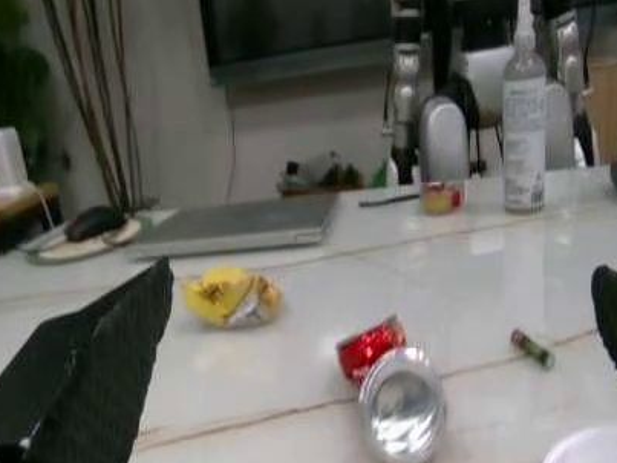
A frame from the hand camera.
1. Give the true size of the yellow snack wrapper along its longest axis. Report lengths in metres.
Maybe 0.100 m.
